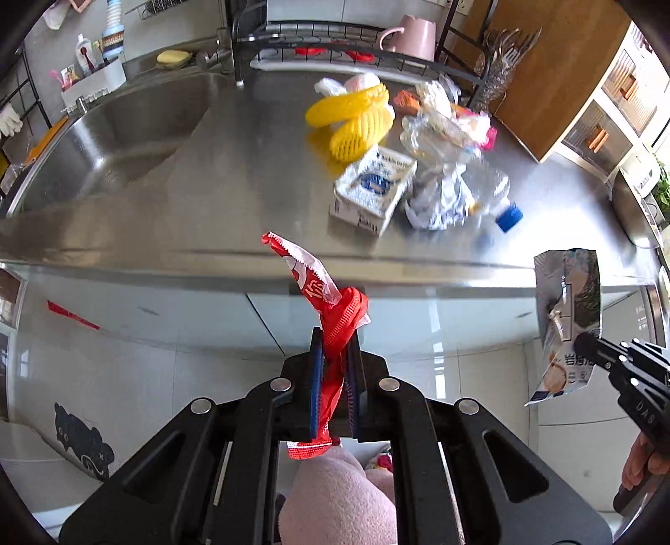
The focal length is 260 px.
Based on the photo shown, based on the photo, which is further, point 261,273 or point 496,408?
point 496,408

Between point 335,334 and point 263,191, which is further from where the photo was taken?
point 263,191

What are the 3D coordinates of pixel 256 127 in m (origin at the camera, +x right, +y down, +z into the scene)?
(-0.096, -0.172, 0.268)

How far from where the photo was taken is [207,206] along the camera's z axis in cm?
21.0

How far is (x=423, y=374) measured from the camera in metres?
0.920

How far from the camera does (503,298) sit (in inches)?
9.17

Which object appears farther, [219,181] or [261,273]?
[219,181]

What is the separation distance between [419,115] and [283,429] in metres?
0.295

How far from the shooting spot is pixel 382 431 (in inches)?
2.44

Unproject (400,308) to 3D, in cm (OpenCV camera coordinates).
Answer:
(8.9, 5.2, 34.1)

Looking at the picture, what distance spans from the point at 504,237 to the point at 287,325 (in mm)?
345

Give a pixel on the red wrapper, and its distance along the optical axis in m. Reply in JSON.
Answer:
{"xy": [318, 294], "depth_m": 0.113}

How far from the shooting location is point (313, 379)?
0.079 meters

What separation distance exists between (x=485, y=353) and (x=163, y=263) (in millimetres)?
1210

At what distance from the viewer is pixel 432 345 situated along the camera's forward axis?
0.702m

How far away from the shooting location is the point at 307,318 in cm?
37.4

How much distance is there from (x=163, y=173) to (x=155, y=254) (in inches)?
4.40

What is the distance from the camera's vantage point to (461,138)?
0.708 ft
